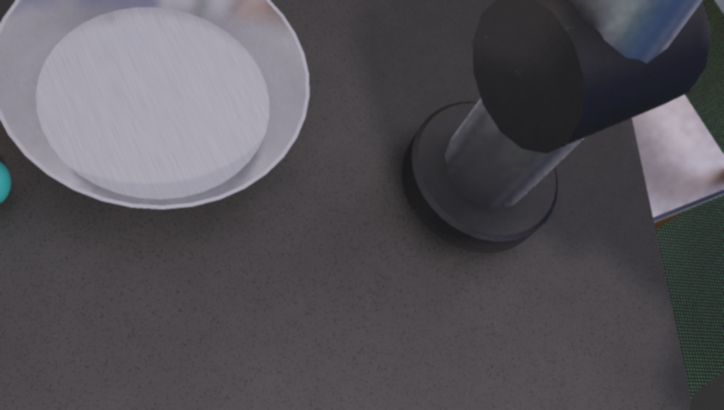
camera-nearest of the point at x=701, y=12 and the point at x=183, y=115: The point at x=701, y=12
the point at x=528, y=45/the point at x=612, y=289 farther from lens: The point at x=612, y=289
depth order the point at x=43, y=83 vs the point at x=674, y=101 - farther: The point at x=674, y=101
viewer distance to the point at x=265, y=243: 59 centimeters
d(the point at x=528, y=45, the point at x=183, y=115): 30 centimeters
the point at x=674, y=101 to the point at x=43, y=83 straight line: 121 centimeters
